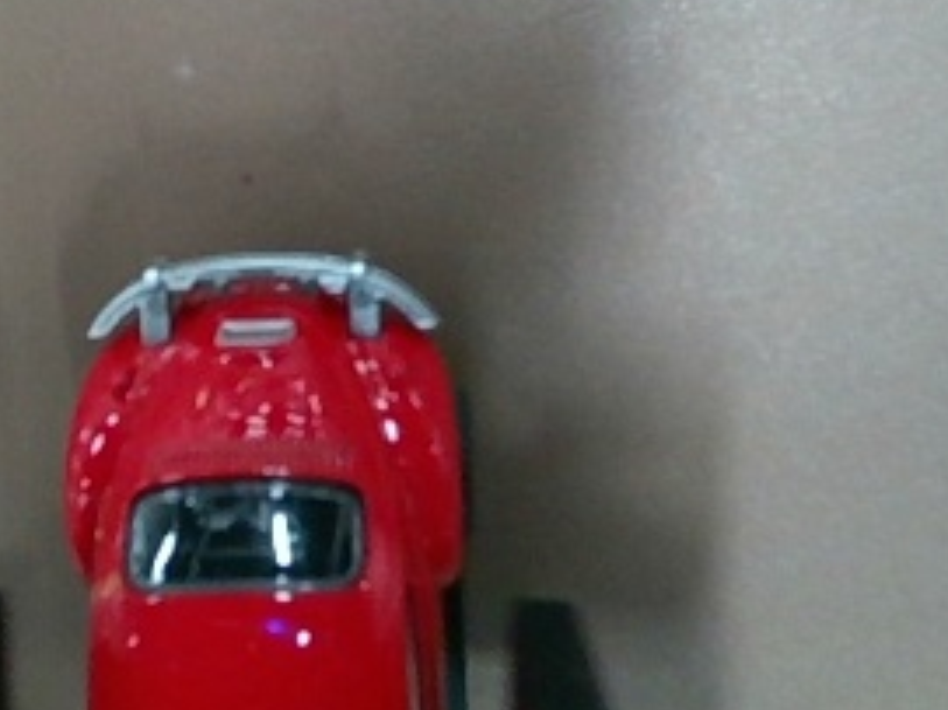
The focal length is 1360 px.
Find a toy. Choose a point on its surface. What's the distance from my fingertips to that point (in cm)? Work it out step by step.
Where the fingertips would meet: pixel (269, 669), depth ≈ 16.4 cm
Toy: pixel (260, 484), depth ≈ 13.6 cm
Forward = object depth - fingertip depth = 13.6 - 16.4 = -2.8 cm
Right of the fingertips ≈ 0.1 cm
Down from the fingertips ≈ -2.9 cm
Total distance = √(forward² + right² + down²) = √((-2.8)² + 0.1² + (-2.9)²) = 4.0 cm
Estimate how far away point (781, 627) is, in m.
0.169
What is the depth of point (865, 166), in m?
0.159
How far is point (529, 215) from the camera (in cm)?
16.2
